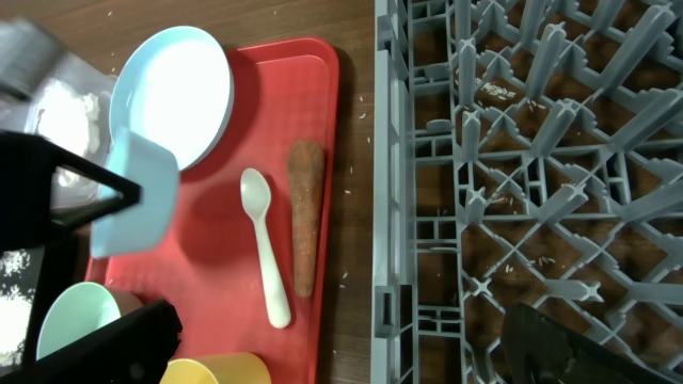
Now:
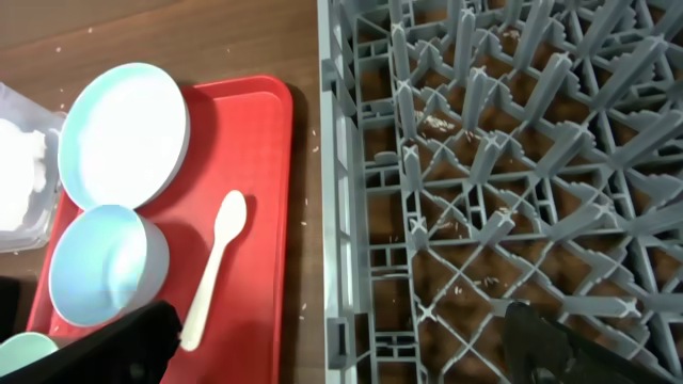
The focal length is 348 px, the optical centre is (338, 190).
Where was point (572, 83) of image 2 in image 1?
[663, 45]
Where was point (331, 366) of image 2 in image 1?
[377, 334]
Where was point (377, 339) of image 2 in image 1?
[419, 312]
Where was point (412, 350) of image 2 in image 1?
[457, 326]
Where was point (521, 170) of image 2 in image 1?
[591, 143]
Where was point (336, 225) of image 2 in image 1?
[388, 192]
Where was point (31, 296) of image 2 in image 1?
[87, 251]
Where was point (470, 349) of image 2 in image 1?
hidden
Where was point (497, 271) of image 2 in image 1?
[554, 251]
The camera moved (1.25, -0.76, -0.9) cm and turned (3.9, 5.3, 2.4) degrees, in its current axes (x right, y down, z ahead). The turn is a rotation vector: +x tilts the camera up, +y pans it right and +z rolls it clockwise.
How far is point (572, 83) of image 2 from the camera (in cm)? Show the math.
Match in image 1: (663, 45)
Lens distortion: small
With the camera's turn undone = (663, 45) rotated by (-3.9, -5.3, -2.4) degrees = (595, 70)
Disparity in x = 595 - 572 = 23 px
Pixels from centre = 595 - 338 = 257 px
Depth = (focal length * move right - pixels from centre * move ahead) / disparity = (348 * 1.25 - 257 * (-0.9)) / 23 = (435 - (-231.3)) / 23 = 666.3 / 23 = 29.0 cm
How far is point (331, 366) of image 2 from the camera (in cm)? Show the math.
Match in image 1: (377, 334)
Lens distortion: small
With the camera's turn undone = (377, 334) rotated by (-3.9, -5.3, -2.4) degrees = (352, 360)
Disparity in x = 352 - 331 = 21 px
Pixels from centre = 352 - 338 = 14 px
Depth = (focal length * move right - pixels from centre * move ahead) / disparity = (348 * 1.25 - 14 * (-0.9)) / 21 = (435 - (-12.6)) / 21 = 447.6 / 21 = 21.3 cm
